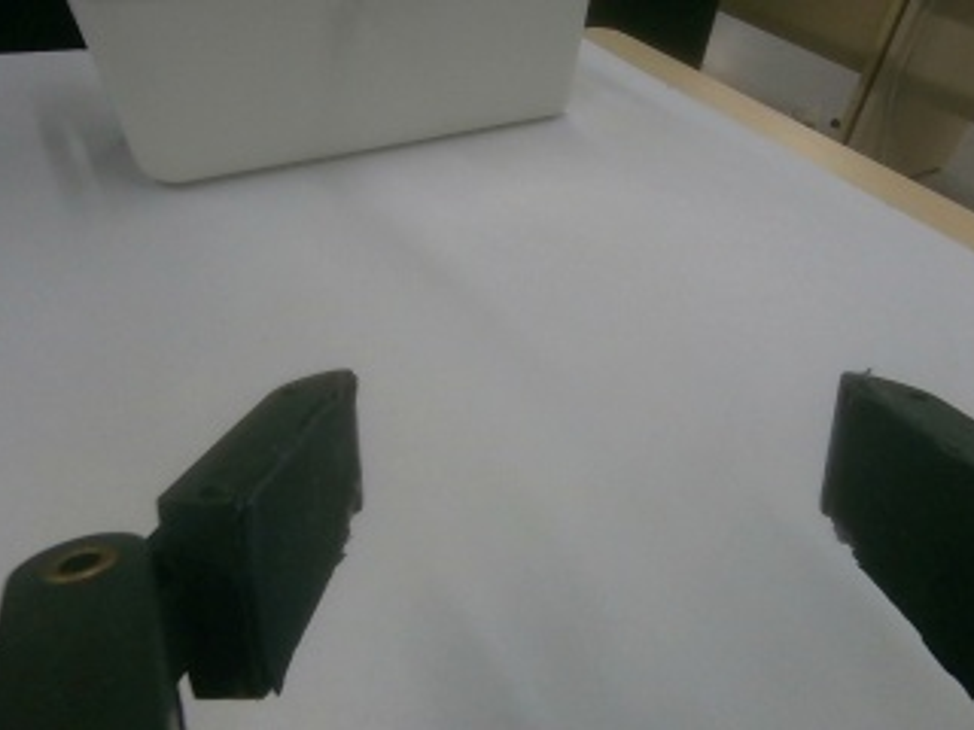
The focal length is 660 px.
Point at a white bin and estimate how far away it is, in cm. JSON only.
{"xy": [251, 83], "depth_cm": 31.7}
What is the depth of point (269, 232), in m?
0.314
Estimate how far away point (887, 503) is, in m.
0.088
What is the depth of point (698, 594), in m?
0.197
